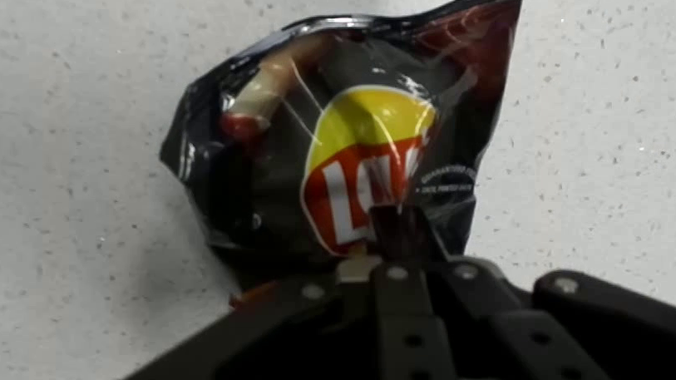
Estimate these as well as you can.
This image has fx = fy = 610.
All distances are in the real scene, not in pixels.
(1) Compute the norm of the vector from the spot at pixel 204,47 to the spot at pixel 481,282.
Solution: Straight line: 16.7 cm.
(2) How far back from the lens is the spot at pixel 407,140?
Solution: Close to 16.4 cm.
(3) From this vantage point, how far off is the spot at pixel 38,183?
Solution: Approximately 25.7 cm.
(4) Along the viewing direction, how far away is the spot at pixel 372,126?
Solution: Somewhere near 16.2 cm.
